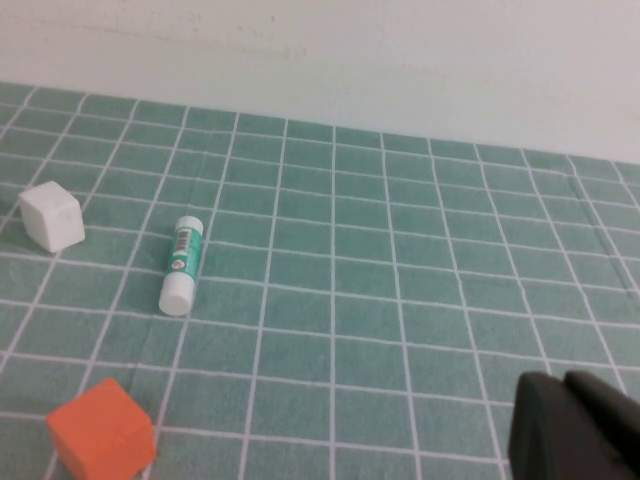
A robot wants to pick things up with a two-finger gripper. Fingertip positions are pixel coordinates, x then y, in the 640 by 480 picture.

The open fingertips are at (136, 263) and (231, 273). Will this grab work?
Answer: Yes

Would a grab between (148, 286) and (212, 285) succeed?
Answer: Yes

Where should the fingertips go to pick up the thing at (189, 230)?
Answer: [[154, 266], [214, 270]]

